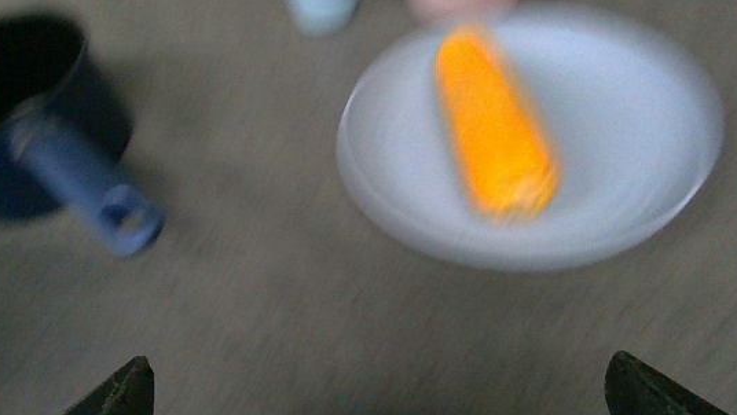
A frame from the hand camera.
If the photo were flipped vertically, which side would the corn be on, left or right? -> Right.
To centre the corn in the photo, should the camera be panned right or left? -> Right.
